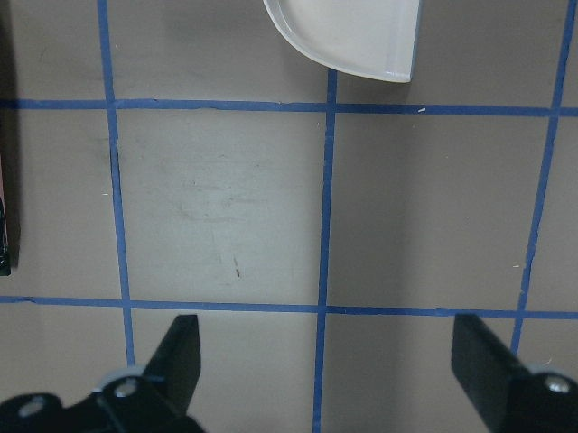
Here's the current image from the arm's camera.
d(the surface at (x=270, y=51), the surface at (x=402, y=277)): 294 mm
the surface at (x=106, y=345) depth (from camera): 533 mm
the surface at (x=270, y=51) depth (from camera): 439 mm
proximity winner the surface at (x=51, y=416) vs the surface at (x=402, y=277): The surface at (x=51, y=416)
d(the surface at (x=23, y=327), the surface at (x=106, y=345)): 105 mm
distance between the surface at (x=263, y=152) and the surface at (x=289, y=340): 235 mm
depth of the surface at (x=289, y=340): 526 mm
